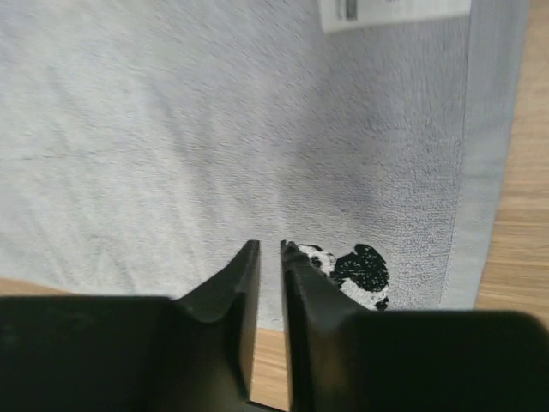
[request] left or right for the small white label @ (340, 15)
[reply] From what I can see, right.
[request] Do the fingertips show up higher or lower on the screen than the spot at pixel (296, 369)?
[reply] In the photo, the fingertips appear higher than the spot at pixel (296, 369).
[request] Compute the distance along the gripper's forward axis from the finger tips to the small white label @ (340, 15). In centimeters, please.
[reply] 5.4 cm ahead.
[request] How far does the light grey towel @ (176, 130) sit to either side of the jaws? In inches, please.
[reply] I'd say 2.0 in left.
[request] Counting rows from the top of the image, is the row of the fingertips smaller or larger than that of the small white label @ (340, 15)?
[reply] The row number is larger for the fingertips.
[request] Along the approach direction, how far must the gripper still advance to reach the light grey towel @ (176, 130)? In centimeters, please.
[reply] Looks like 6.5 cm.
